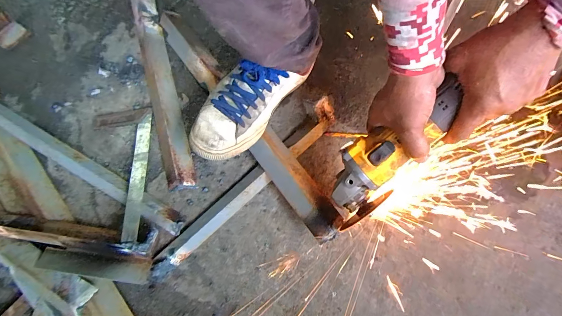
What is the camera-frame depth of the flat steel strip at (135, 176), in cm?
50.7
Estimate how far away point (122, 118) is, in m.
0.56
